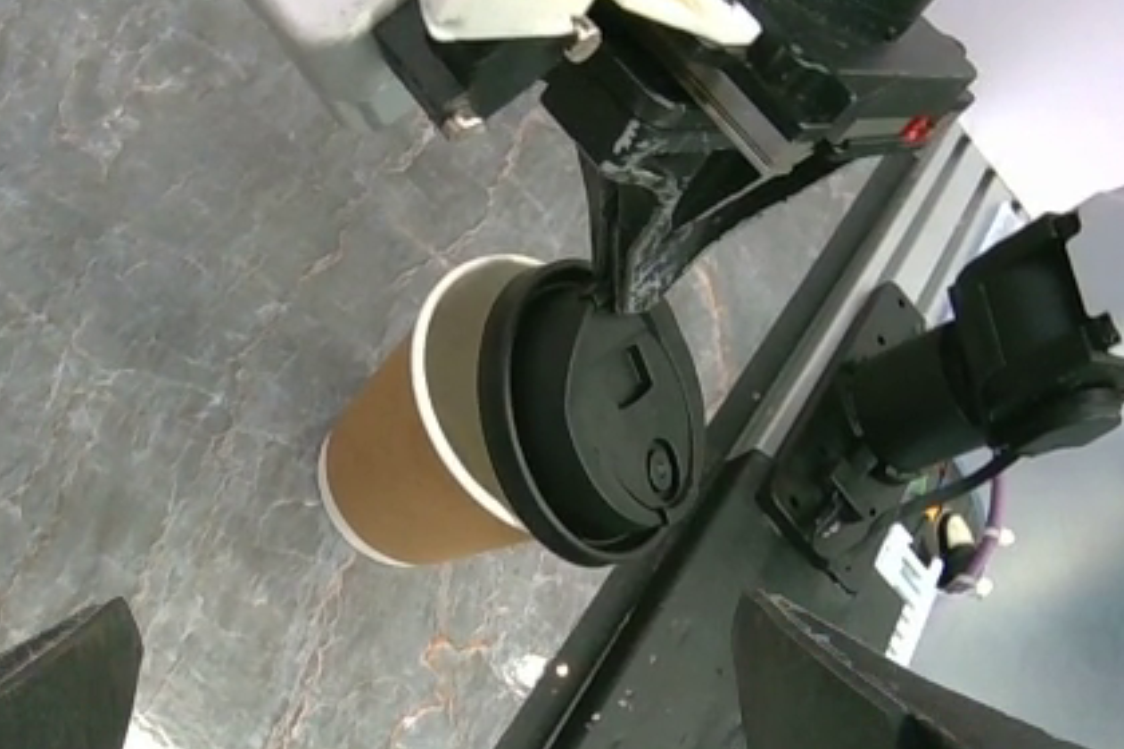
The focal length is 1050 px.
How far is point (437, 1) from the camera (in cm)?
12.7
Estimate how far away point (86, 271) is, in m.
0.342
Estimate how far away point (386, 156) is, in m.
0.428
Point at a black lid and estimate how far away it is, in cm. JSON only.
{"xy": [592, 397], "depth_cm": 28.0}
